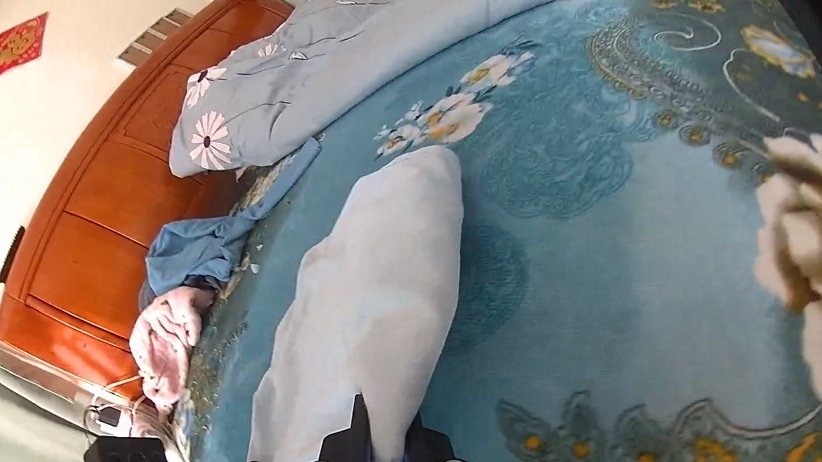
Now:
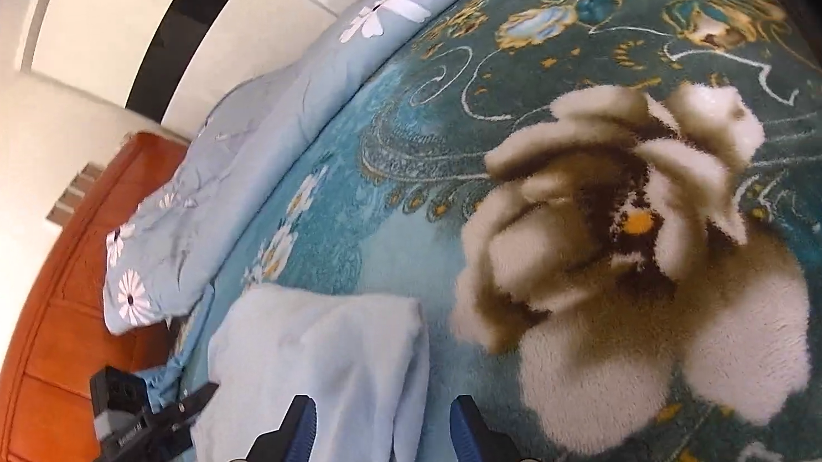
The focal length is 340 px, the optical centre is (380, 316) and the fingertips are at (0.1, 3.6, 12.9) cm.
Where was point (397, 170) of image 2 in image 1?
[659, 95]
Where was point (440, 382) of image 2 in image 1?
[746, 317]
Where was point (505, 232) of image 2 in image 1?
[793, 215]
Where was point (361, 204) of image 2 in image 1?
[614, 107]
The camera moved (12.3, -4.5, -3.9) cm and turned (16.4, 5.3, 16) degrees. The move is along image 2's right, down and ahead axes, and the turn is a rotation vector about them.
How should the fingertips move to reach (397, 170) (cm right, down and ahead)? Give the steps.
Match in image 1: (659, 95)
Lens distortion: too large to triangulate
Depth ≈ 23.3 cm
Right of the camera ≈ 1.2 cm
Down from the camera ≈ -10.7 cm
From the fingertips = (right, down, depth) − fingertips = (1.2, -10.7, 23.3) − (0.1, 3.6, 12.9) = (1.1, -14.3, 10.4) cm
Between the fingers? no
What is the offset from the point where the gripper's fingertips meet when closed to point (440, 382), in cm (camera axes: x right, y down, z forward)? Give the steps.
Match in image 1: (746, 317)
Lens distortion: too large to triangulate
Depth ≈ 13.6 cm
Right of the camera = (x − centre x) × depth / focal length = (440 − 380) × 13.6 / 340 = 2.4 cm
Down from the camera = (y − centre y) × depth / focal length = (382 − 316) × 13.6 / 340 = 2.6 cm
From the fingertips = (right, down, depth) − fingertips = (2.4, 2.6, 13.6) − (0.1, 3.6, 12.9) = (2.3, -1.0, 0.7) cm
Between the fingers? maybe
